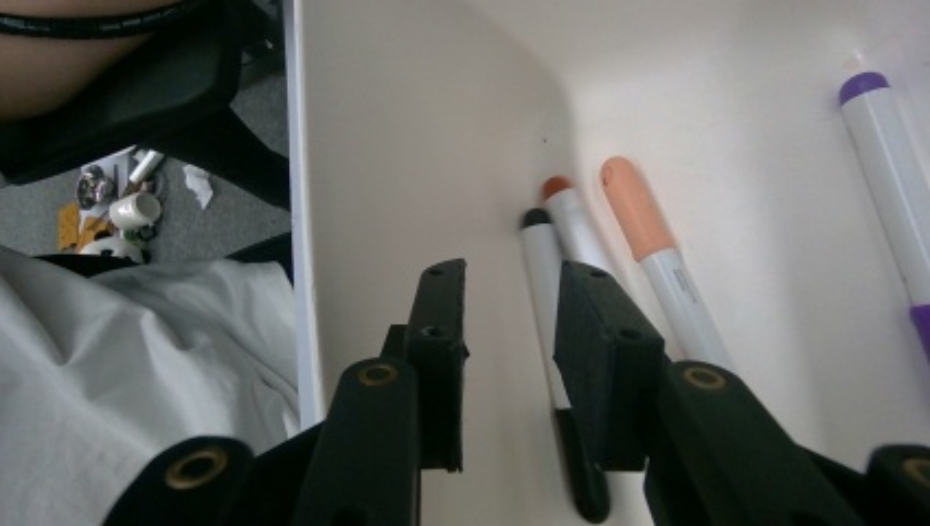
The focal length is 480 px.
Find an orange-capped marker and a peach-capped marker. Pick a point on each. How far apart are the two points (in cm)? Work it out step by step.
Orange-capped marker: pixel (571, 224), depth ≈ 21.1 cm
Peach-capped marker: pixel (659, 257), depth ≈ 19.6 cm
Offset across the image ≈ 3.6 cm
Depth offset = 21.1 − 19.6 = 1.5 cm
Total distance = √(offset across the image² + depth offset²) = √(3.6² + 1.5²) = 3.9 cm
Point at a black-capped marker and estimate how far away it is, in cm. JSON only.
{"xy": [540, 296], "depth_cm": 20.5}
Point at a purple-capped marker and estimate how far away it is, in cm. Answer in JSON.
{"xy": [893, 141], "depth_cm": 17.1}
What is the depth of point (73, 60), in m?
0.294
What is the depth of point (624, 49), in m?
0.208
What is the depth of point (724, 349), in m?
0.184
